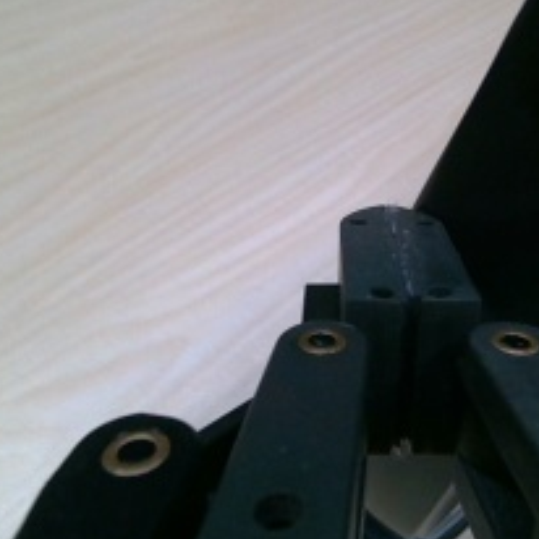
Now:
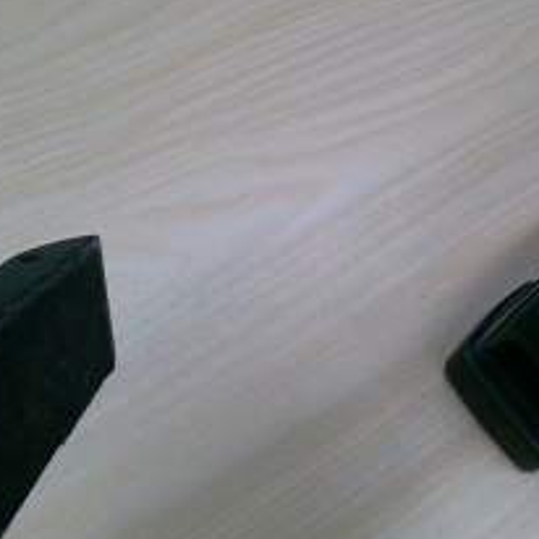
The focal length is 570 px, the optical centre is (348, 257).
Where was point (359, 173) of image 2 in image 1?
[222, 321]
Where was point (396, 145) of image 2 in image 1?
[257, 286]
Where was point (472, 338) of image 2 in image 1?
hidden
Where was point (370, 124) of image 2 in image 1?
[233, 271]
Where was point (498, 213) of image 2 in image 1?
hidden
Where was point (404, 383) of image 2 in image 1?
hidden
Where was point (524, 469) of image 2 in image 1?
out of view
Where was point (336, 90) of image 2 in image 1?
[201, 245]
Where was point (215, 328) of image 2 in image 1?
hidden
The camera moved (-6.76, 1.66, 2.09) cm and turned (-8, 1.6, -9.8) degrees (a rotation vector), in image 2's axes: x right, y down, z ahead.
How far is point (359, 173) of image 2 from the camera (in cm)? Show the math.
Match in image 1: (222, 321)
Lens distortion: small
Corrected for the turn = (222, 321) rotated by (8, -1.6, 9.8) degrees = (203, 218)
Parallax in x = 203 - 359 = -156 px
Pixels from centre = 203 - 348 = -145 px
Depth = (focal length × move right - pixels from centre × move ahead) / parallax = (570 × (-6.76) - (-145) × 2.09) / (-156) = (-3853.2 - (-303.05)) / (-156) = -3550.15 / (-156) = 22.8 cm
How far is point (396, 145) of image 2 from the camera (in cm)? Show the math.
Match in image 1: (257, 286)
Lens distortion: small
Corrected for the turn = (257, 286) rotated by (8, -1.6, 9.8) degrees = (243, 189)
Parallax in x = 243 - 396 = -153 px
Pixels from centre = 243 - 348 = -105 px
Depth = (focal length × move right - pixels from centre × move ahead) / parallax = (570 × (-6.76) - (-105) × 2.09) / (-153) = (-3853.2 - (-219.45)) / (-153) = -3633.75 / (-153) = 23.8 cm
